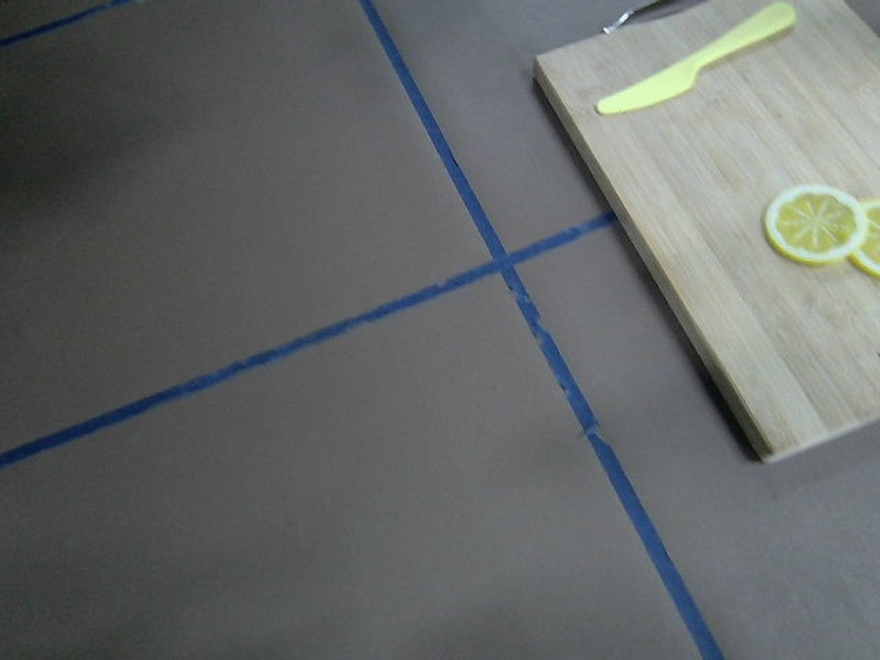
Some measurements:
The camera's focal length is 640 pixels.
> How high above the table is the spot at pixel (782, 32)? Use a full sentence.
Relative to the table, the height of the spot at pixel (782, 32) is 1.7 cm.
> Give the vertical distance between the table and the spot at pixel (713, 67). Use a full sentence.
Measured up from the table, the spot at pixel (713, 67) is at 1.7 cm.
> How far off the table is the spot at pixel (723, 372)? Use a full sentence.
The spot at pixel (723, 372) is 1.6 cm above the table.
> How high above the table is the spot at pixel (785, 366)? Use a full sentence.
The spot at pixel (785, 366) is 1.7 cm above the table.
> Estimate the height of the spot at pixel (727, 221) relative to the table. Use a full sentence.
Relative to the table, the height of the spot at pixel (727, 221) is 1.6 cm.
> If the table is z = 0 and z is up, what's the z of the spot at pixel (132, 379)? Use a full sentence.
Relative to the table, the height of the spot at pixel (132, 379) is 0.0 cm.
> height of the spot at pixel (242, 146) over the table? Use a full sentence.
Measured up from the table, the spot at pixel (242, 146) is at 0.0 cm.
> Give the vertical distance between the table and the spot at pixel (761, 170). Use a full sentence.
The spot at pixel (761, 170) is 1.7 cm above the table.
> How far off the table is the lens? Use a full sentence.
The lens's height over the table is 37.9 cm.
